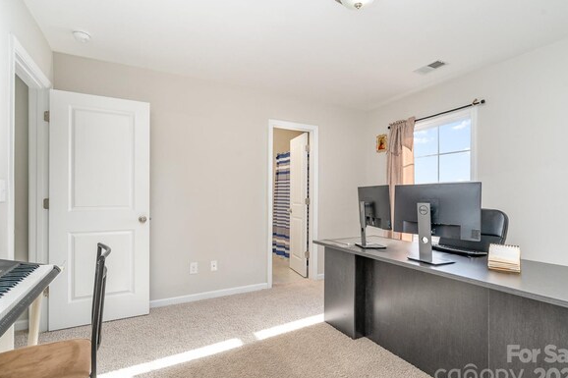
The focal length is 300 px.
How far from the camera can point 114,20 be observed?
7.74ft

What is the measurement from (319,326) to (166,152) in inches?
92.3

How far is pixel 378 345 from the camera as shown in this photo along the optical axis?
7.71ft

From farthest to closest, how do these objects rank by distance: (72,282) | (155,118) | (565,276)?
(155,118), (72,282), (565,276)

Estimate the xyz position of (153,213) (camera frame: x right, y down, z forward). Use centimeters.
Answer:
(-137, 26, 323)

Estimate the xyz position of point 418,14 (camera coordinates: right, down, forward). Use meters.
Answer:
(0.98, -1.27, 2.19)

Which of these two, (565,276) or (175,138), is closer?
(565,276)

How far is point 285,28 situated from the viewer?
7.92ft

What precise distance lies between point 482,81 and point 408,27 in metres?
1.30

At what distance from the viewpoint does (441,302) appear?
6.26 ft

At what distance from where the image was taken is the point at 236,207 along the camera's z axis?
3.65 meters

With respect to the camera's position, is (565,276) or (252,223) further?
(252,223)

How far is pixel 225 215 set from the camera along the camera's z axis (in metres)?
3.59

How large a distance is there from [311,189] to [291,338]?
221 cm

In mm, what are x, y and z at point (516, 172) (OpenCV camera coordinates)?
(2202, -157, 2790)

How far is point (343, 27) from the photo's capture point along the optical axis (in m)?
2.38

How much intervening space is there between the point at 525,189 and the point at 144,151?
3614mm

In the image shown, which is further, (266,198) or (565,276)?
(266,198)

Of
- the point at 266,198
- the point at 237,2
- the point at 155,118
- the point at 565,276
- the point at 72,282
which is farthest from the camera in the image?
the point at 266,198

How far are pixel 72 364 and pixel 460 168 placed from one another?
3674mm

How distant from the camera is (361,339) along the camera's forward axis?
2455mm

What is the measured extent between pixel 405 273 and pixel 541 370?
888 millimetres

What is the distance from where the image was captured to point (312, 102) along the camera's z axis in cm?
418
